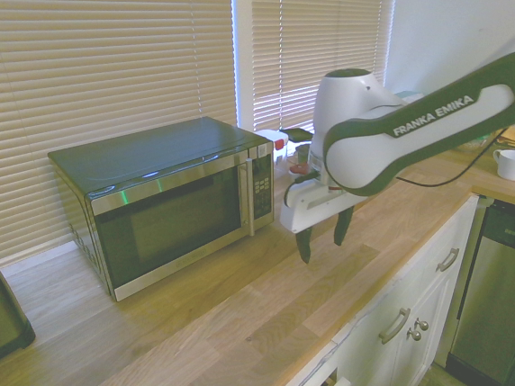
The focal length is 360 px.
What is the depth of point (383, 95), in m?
0.495
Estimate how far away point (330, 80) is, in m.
0.513
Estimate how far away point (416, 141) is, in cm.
38.2
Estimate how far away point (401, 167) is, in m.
0.401
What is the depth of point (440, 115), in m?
0.360
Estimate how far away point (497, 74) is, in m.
0.327
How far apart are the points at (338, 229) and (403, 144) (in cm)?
34.5
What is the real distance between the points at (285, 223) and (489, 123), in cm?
33.2
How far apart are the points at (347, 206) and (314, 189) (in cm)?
10.7
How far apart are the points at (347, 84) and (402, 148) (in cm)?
14.9
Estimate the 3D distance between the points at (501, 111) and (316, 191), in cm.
29.3
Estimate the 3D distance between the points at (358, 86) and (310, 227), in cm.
25.0
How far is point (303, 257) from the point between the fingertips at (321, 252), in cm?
5.1
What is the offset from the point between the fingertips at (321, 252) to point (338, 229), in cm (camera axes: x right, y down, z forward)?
3.2, -4.3, 0.5
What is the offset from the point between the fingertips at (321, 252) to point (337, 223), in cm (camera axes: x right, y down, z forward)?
3.0, -5.5, 0.2
